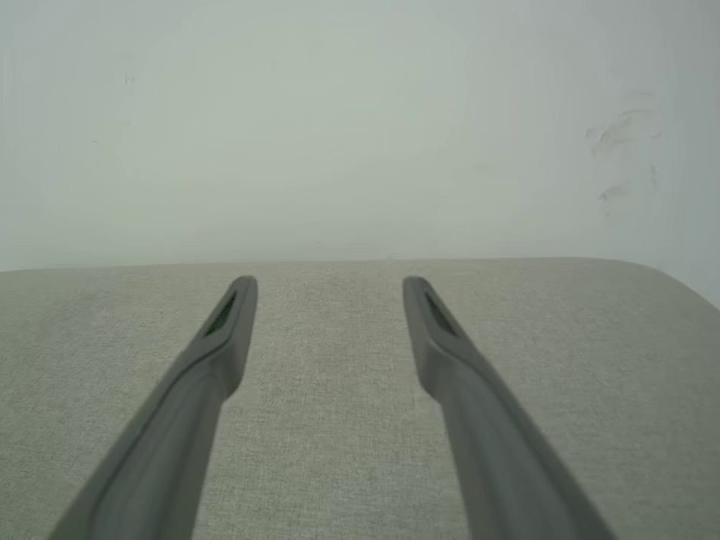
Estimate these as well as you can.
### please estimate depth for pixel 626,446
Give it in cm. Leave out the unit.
25.2

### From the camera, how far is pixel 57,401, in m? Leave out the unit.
0.280

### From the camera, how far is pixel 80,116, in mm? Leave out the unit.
567

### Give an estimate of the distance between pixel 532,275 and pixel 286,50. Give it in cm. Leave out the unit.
45.8

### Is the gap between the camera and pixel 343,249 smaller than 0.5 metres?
no

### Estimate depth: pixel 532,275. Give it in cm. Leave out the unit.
44.5

